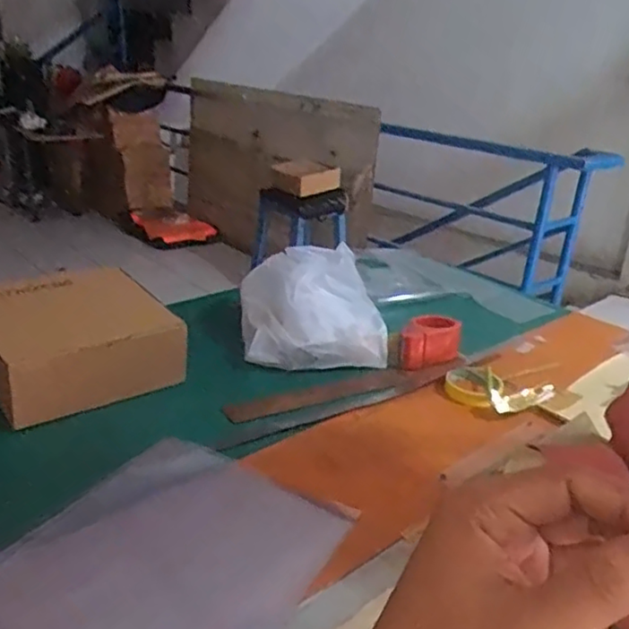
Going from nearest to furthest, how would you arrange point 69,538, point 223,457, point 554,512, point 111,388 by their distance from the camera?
point 554,512 < point 69,538 < point 223,457 < point 111,388

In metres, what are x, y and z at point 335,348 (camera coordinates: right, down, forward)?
(0.035, 0.056, 1.076)

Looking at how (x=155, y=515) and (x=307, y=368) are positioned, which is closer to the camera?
(x=155, y=515)

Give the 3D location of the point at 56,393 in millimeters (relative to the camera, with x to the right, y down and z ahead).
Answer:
(-358, 110, 893)

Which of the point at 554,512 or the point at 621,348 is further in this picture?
the point at 621,348

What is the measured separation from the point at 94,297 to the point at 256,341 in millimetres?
297

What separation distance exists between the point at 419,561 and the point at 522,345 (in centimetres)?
100.9

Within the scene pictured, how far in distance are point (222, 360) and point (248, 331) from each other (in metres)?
0.149

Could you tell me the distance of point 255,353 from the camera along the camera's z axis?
1049 millimetres

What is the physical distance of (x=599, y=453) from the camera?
67.5 centimetres

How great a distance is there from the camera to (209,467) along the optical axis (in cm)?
80.8

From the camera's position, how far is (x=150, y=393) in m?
1.031

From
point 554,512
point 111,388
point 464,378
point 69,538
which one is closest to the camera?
point 554,512

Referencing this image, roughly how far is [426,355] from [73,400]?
56.9cm

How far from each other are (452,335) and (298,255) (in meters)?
0.329

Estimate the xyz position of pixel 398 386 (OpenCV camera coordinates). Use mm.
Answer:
(135, 116, 1041)

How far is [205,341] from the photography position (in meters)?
1.278

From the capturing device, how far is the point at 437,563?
0.242 m

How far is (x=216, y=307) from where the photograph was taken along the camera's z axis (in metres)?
1.302

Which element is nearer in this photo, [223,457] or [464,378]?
[223,457]

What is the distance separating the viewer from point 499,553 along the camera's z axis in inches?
9.33

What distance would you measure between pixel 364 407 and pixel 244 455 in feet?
0.718

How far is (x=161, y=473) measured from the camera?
79.3 cm
